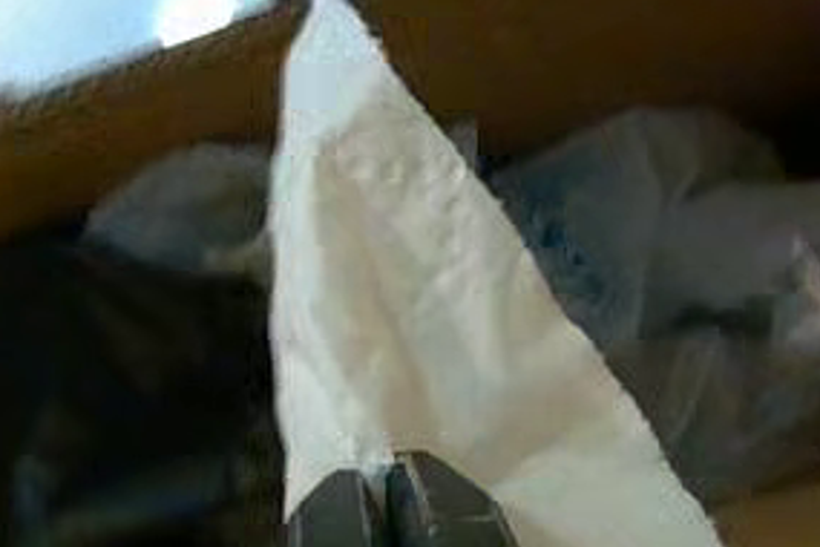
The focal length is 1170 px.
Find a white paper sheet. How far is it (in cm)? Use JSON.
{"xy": [421, 335], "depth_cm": 12.5}
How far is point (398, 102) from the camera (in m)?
0.129
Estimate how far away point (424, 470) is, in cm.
9.7
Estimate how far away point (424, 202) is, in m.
0.128
